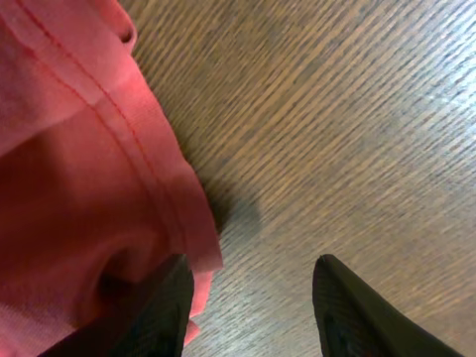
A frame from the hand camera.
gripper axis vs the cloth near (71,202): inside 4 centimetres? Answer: No.
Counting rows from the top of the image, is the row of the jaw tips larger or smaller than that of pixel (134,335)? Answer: Smaller.
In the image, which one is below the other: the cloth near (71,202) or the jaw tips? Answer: The jaw tips.
